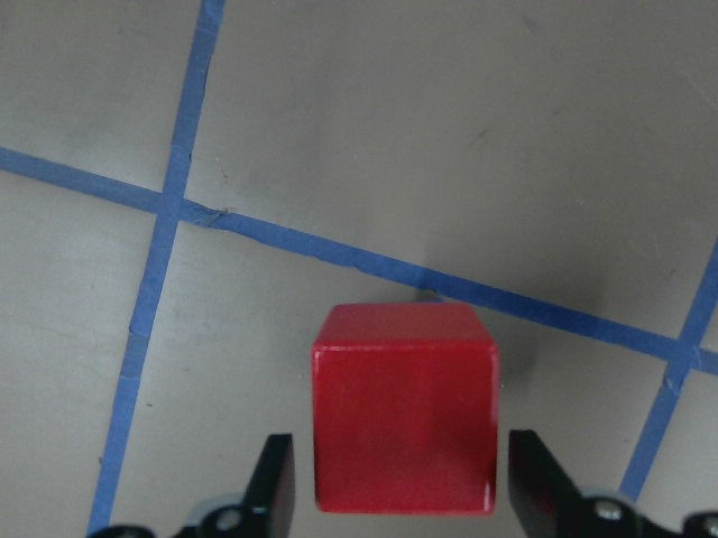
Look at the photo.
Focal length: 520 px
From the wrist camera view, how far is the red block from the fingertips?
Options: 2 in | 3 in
2 in

